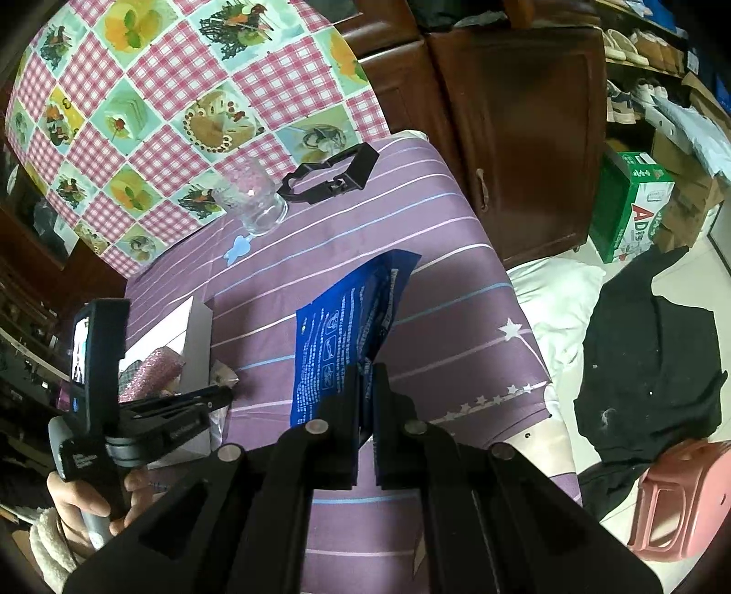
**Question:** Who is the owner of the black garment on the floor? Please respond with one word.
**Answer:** Unknown

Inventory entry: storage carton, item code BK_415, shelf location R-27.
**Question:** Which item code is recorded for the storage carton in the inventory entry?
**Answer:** The recorded item code is BK_415.

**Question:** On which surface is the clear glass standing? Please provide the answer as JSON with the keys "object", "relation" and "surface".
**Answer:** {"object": "clear glass", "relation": "on", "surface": "purple striped cloth"}

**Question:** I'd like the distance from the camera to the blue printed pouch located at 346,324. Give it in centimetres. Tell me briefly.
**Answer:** Depth: 12.5 cm.

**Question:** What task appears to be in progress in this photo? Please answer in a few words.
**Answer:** Gripping a blue printed packet

